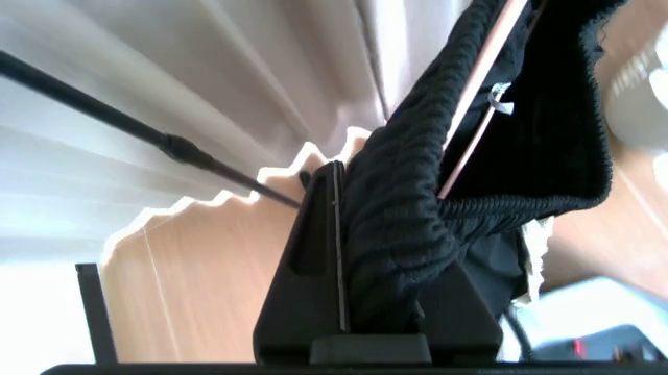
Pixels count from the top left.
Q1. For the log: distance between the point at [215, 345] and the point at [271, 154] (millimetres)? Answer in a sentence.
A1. I get 766 millimetres.

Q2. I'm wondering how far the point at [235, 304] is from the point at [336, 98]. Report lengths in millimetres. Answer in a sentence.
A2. I get 862 millimetres.

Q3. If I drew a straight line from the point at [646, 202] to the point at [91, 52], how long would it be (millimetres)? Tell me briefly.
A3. Looks like 1388 millimetres.

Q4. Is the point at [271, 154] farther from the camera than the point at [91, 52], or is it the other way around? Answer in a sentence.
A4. The point at [271, 154] sits farther back.

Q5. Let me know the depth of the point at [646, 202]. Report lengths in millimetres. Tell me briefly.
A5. Depth: 986 millimetres.

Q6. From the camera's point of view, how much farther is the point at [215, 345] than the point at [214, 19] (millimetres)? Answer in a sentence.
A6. The gap is 711 millimetres.

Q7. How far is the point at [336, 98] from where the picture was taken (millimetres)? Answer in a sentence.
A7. Its depth is about 954 millimetres.

